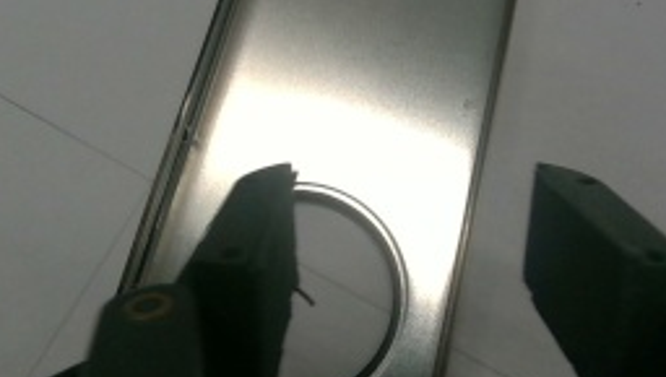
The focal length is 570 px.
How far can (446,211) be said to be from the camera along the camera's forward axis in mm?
147

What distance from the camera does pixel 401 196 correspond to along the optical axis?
149 mm

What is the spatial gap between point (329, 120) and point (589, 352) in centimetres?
9.5

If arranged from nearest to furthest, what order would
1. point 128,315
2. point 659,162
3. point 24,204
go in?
point 128,315 < point 659,162 < point 24,204

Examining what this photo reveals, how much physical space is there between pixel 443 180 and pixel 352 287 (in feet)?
0.12

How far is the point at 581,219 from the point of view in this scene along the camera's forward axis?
80mm

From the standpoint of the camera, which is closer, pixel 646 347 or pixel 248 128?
pixel 646 347

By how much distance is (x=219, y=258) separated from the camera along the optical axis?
0.07m

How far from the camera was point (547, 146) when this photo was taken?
147mm

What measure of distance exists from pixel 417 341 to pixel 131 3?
12.9 centimetres

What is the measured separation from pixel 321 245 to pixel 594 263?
82 millimetres

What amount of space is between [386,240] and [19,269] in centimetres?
10.1

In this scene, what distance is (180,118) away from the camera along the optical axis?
16.2 centimetres

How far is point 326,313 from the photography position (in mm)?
145

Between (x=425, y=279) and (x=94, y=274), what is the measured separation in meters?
0.09

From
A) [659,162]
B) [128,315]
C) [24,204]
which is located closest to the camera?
[128,315]

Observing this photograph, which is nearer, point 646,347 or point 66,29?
point 646,347

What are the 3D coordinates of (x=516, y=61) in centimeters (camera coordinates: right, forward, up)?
(5.1, 15.3, 3.5)

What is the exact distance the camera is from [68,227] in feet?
0.52

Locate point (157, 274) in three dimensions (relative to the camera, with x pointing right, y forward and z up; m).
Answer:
(-0.046, 0.153, -0.023)

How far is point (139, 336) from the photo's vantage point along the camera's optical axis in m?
0.07

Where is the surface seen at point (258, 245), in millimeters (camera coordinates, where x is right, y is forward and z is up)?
(-10, 76, -8)
